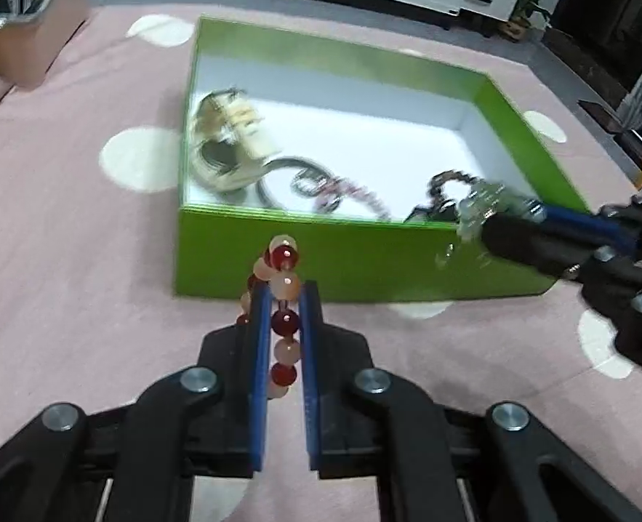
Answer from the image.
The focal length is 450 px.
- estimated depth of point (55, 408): 3 in
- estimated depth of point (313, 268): 9 in
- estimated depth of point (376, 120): 16 in
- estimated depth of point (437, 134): 16 in
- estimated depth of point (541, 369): 11 in
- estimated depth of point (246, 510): 7 in
